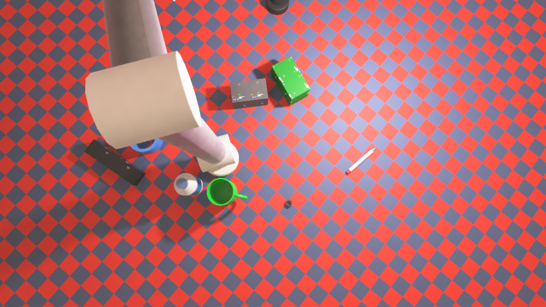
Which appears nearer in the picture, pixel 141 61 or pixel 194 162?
pixel 141 61

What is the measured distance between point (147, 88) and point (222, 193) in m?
0.744

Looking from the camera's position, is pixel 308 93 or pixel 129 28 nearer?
pixel 129 28

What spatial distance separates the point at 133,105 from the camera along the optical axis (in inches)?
12.99

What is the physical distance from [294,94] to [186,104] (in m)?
0.716

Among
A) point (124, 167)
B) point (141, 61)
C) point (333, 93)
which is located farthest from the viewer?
point (333, 93)

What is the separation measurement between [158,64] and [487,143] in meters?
1.119

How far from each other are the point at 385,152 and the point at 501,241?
0.452 m

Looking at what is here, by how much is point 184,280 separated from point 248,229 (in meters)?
0.240

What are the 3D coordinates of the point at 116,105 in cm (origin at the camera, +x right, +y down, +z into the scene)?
(-15.3, -4.7, 32.8)

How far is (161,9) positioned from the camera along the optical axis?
1.132 metres

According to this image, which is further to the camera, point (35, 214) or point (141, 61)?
point (35, 214)

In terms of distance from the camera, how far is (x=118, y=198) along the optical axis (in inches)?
41.01

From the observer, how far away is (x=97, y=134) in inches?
42.03

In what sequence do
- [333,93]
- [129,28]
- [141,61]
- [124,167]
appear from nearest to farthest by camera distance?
[141,61]
[129,28]
[124,167]
[333,93]

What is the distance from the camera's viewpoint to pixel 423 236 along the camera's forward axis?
1052 mm

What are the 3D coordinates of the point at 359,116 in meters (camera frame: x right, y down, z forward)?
(0.284, -0.120, 1.100)

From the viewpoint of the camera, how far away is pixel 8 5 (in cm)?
111.8

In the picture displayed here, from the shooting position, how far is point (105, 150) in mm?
1027

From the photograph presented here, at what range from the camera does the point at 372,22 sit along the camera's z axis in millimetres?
1147

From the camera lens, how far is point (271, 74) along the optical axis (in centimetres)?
109.3

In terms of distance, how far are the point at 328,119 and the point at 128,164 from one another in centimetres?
64.1

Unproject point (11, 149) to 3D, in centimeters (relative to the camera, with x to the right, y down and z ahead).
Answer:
(-81.7, -1.2, 105.3)
